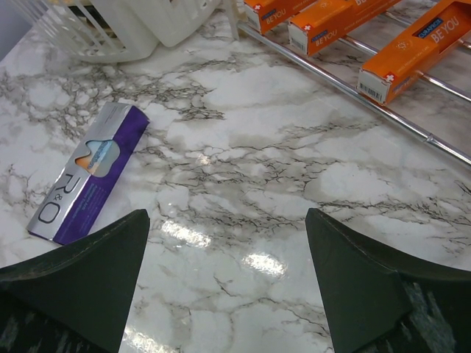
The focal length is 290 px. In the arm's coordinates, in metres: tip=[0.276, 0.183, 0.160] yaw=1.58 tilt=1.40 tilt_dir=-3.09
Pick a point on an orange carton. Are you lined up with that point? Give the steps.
Orange carton: pixel (436, 33)
Spot straight below the gripper: (270, 273)
Error right in the image ~ 0.187 m
Error up in the image ~ 0.200 m
Image right, in the arm's axes = (cos(yaw), sin(yaw)) = (cos(1.58), sin(1.58)) = (-0.009, 1.000)
Image up, in the arm's axes = (-sin(yaw), cos(yaw)) = (-1.000, -0.009)
Move = error right * image right + error up * image up = 0.187 * (-0.009, 1.000) + 0.200 * (-1.000, -0.009) = (-0.202, 0.185) m
Goal = tip + move = (0.276, 0.183) + (-0.202, 0.185) = (0.074, 0.368) m
Distance to move = sqrt((-0.202)**2 + 0.185**2) = 0.274 m
Lined up (within 0.02 m)? 0.274 >= 0.02, so no
